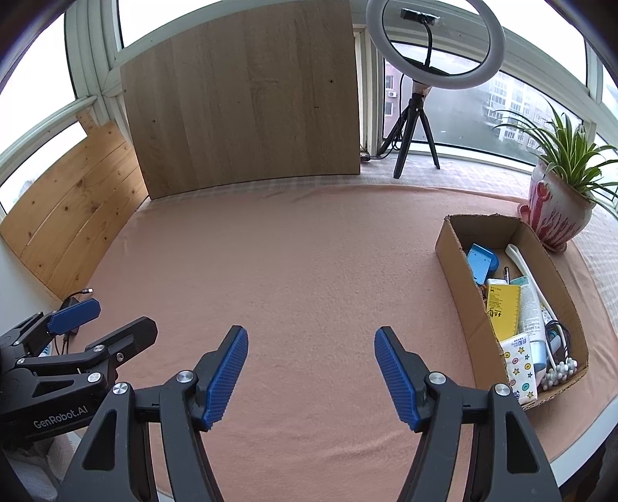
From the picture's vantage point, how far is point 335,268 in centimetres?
32.0

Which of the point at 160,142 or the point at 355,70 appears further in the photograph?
the point at 160,142

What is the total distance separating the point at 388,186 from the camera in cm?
42.7

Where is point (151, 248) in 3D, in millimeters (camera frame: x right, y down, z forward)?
(-312, -38, 394)

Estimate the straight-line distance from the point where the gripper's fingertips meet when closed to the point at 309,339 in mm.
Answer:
137

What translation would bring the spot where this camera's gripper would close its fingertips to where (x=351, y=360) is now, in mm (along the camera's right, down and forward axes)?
(43, 62, 110)

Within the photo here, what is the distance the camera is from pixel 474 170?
0.488 metres

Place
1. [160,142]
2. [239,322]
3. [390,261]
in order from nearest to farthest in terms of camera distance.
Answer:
[239,322] → [390,261] → [160,142]

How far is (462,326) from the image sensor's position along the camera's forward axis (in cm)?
24.0

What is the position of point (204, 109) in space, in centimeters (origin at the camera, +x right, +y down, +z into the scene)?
(-22.7, -33.9, 38.9)

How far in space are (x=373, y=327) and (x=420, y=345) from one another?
5.9cm

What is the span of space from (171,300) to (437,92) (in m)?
0.740

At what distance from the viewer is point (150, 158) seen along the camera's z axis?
45.6 centimetres

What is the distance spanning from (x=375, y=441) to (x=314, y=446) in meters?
0.059

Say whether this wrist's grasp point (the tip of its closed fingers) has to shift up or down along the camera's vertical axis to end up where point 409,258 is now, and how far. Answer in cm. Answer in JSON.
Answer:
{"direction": "up", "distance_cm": 4.9}

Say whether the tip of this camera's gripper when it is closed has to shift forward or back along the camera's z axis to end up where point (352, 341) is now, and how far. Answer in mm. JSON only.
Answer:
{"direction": "forward", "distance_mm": 123}

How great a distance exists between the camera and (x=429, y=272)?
30.0 cm

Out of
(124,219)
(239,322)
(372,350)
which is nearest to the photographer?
(372,350)

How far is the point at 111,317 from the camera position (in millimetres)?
296

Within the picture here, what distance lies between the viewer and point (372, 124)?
47.2 centimetres

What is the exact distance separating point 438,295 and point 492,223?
0.488ft

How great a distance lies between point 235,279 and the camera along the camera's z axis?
1.066ft

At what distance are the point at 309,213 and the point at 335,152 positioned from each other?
16.4 cm

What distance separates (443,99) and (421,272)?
507 millimetres

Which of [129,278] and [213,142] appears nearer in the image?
[129,278]

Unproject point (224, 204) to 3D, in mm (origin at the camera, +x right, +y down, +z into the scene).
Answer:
(-176, -131, 454)

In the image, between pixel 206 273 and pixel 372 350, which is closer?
pixel 372 350
